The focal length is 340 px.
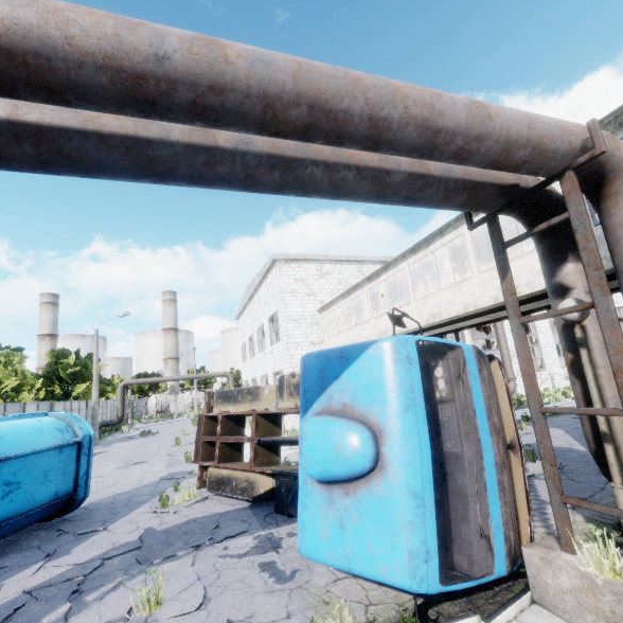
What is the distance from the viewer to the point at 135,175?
3072 mm

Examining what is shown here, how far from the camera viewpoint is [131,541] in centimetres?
680

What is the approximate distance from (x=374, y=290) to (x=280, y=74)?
61.5 feet

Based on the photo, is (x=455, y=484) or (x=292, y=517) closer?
(x=455, y=484)

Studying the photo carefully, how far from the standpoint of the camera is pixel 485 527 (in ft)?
13.6

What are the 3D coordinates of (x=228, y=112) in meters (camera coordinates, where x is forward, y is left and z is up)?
(2.53, 0.62, 1.47)

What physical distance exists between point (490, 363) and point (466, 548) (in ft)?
9.08

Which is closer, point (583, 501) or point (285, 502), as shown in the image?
point (583, 501)

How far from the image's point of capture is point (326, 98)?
2651 millimetres

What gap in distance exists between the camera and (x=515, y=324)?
4.41m

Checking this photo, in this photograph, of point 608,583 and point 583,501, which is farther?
point 583,501

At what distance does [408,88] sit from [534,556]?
5.19 metres

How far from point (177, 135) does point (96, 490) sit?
13.1 m

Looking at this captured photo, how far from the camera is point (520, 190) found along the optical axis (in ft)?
14.8

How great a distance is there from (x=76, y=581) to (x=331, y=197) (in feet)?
23.7

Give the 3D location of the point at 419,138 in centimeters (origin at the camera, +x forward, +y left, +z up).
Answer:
(307, -96, 154)

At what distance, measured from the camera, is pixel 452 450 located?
4590 millimetres

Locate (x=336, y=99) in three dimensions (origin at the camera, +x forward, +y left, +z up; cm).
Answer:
(268, -19, 165)

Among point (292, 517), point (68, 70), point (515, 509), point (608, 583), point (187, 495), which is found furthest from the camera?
point (187, 495)

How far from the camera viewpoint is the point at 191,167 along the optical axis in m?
3.13

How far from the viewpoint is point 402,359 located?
4.30 metres

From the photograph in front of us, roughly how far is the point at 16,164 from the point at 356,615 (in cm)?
587

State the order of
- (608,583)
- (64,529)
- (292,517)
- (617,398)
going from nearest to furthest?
(608,583) < (617,398) < (292,517) < (64,529)
